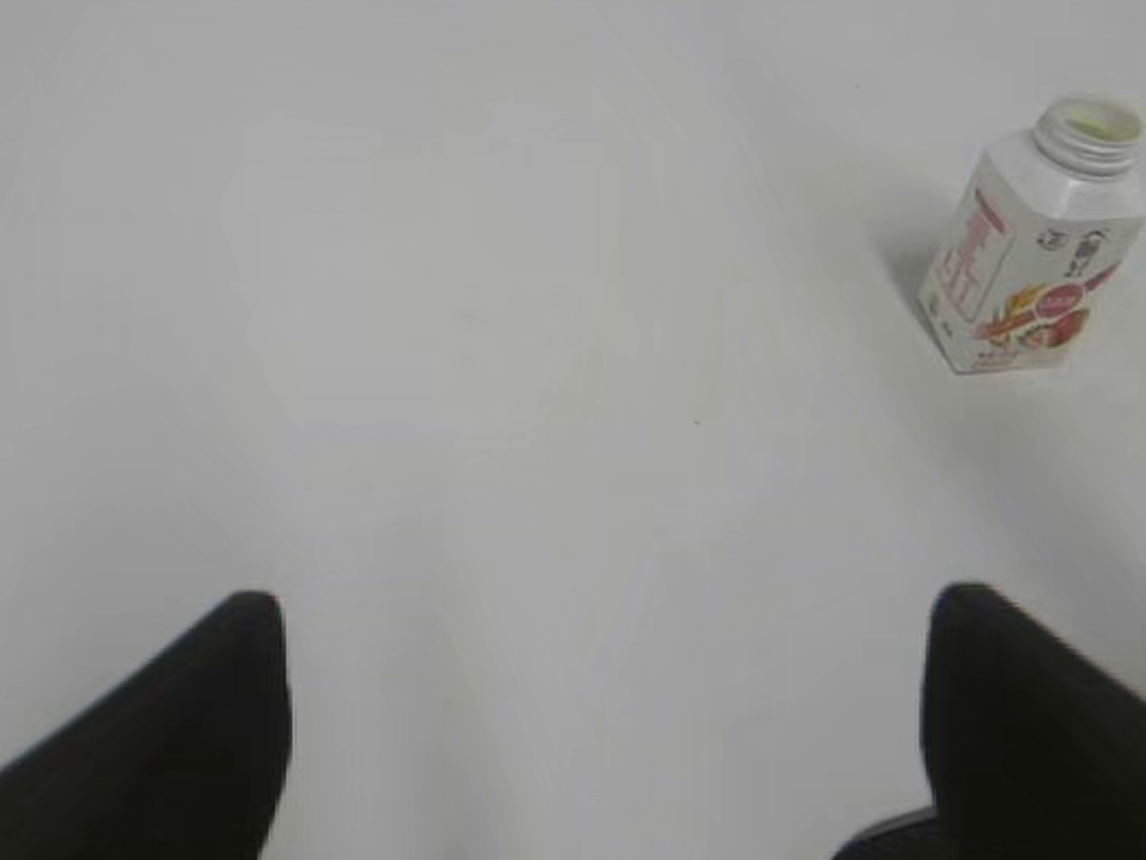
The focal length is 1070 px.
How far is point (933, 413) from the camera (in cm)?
44.7
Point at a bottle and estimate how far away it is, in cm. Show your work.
Location: (1055, 206)
Endpoints: (972, 369), (1106, 101)
Span in the image = √((1106 - 972)² + (369 - 101)²) = 300 px
True span ≈ 11.8 cm
Depth = focal length · true span / span in the image = 1070 · 11.8 / 300 = 42.1 cm
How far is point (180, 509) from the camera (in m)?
0.40
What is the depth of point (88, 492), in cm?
40.1
